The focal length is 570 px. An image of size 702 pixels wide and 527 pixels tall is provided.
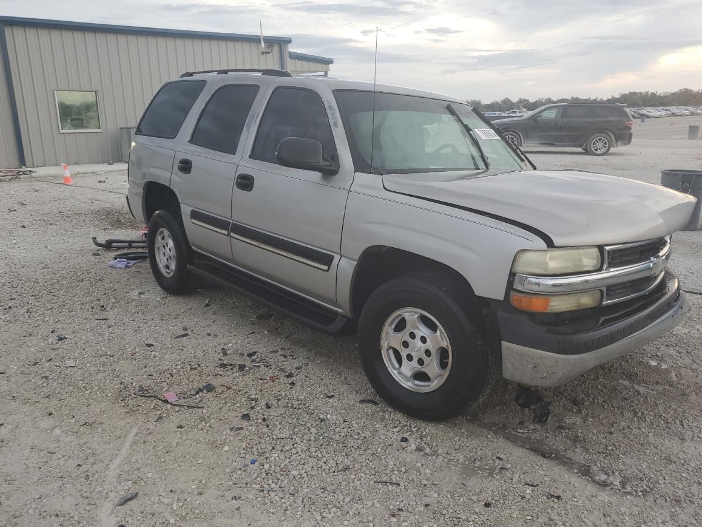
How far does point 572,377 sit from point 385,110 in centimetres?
211

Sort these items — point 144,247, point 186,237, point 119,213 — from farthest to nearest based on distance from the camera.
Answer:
1. point 119,213
2. point 144,247
3. point 186,237

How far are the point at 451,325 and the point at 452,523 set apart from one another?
2.98 ft

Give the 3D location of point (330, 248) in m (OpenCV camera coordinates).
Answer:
(-0.13, -0.09, 3.52)

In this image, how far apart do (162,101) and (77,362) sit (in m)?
2.60

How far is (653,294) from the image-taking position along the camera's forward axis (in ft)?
10.7

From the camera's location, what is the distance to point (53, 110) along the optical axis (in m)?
16.6

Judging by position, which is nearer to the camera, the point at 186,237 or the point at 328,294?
the point at 328,294

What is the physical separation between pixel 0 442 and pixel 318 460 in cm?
168

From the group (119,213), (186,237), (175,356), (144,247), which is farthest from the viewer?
(119,213)

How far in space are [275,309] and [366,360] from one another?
0.83 m

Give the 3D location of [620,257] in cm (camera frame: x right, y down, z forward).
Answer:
(138, -3, 290)

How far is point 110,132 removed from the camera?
17.8 m

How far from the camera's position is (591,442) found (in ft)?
10.0

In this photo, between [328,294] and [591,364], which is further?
[328,294]

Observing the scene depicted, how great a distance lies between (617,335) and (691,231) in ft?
20.0

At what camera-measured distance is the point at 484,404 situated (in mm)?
3455

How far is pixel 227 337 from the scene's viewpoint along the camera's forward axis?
4.43 metres

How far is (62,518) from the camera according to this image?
249cm

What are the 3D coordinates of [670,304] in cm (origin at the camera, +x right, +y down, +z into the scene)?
(185, 24, 327)

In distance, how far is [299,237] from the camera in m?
3.72

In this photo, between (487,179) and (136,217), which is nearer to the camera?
(487,179)

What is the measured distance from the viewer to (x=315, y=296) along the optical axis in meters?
3.76
